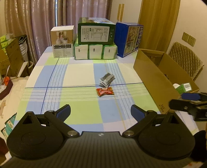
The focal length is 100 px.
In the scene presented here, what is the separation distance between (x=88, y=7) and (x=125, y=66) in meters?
1.17

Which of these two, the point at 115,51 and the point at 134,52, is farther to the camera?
the point at 134,52

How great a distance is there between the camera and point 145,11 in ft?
1.92

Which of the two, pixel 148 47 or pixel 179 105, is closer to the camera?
pixel 179 105

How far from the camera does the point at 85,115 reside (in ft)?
1.03

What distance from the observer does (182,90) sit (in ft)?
0.74

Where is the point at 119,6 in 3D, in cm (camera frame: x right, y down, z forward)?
(21.3, -89.1, 85.9)

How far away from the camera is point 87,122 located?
29.5cm

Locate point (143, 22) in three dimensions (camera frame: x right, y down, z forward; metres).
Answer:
(0.366, -0.515, 0.655)

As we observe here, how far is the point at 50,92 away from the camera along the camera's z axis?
0.37 metres

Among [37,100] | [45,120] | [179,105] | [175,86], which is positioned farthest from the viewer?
[175,86]

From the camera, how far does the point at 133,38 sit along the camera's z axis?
1.972 feet

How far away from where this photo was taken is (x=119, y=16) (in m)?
0.93

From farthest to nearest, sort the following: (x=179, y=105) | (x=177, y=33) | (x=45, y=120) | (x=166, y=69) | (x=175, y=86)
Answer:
(x=177, y=33) → (x=166, y=69) → (x=175, y=86) → (x=179, y=105) → (x=45, y=120)

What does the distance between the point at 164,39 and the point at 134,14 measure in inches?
17.24

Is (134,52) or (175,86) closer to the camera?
(175,86)

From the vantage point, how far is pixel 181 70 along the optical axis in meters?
0.39

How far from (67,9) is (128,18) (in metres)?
0.91

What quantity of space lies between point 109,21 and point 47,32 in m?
1.20

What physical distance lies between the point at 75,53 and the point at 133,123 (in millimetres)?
460

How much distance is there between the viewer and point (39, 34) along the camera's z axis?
1.17 meters

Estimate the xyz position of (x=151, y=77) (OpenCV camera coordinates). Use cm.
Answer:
(22.6, -2.0, 38.7)

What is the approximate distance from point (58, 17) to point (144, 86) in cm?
142.5
